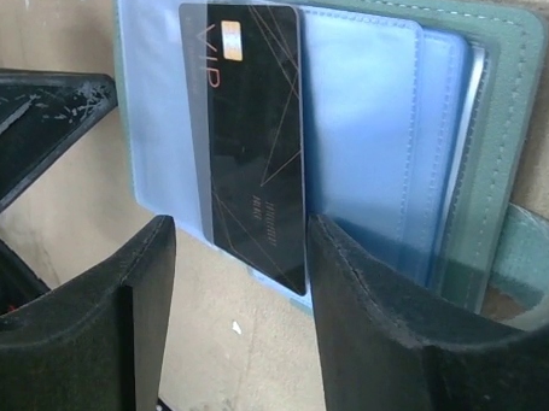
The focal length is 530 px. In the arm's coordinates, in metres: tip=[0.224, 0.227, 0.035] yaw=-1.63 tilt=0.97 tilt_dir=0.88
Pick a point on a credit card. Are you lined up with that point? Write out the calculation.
Credit card: pixel (250, 145)
Spot straight below the gripper: (272, 211)
Offset right in the picture ~ -0.009 m
Offset up in the picture ~ 0.019 m
Picture right, in the arm's axes = (cos(yaw), sin(yaw)) = (cos(-1.63), sin(-1.63)) = (-0.059, -0.998)
Picture up, in the arm's axes = (-sin(yaw), cos(yaw)) = (0.998, -0.059)
Move = offset right * picture right + offset up * picture up = -0.009 * (-0.059, -0.998) + 0.019 * (0.998, -0.059) = (0.019, 0.008) m
Target = tip + move = (0.224, 0.227) + (0.019, 0.008) = (0.243, 0.235) m
Distance to move = sqrt(0.019**2 + 0.008**2) = 0.021 m
Lined up (within 0.02 m)? 0.021 >= 0.02, so no
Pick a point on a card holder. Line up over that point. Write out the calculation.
Card holder: pixel (364, 115)
Spot straight below the gripper: (272, 211)
Offset right in the picture ~ 0.028 m
Offset up in the picture ~ 0.036 m
Picture right, in the arm's axes = (cos(yaw), sin(yaw)) = (cos(-1.63), sin(-1.63)) = (-0.059, -0.998)
Picture up, in the arm's axes = (-sin(yaw), cos(yaw)) = (0.998, -0.059)
Move = offset right * picture right + offset up * picture up = 0.028 * (-0.059, -0.998) + 0.036 * (0.998, -0.059) = (0.034, -0.030) m
Target = tip + move = (0.224, 0.227) + (0.034, -0.030) = (0.258, 0.197) m
Distance to move = sqrt(0.034**2 + (-0.030)**2) = 0.045 m
Already lined up (within 0.02 m)? 0.045 >= 0.02, so no
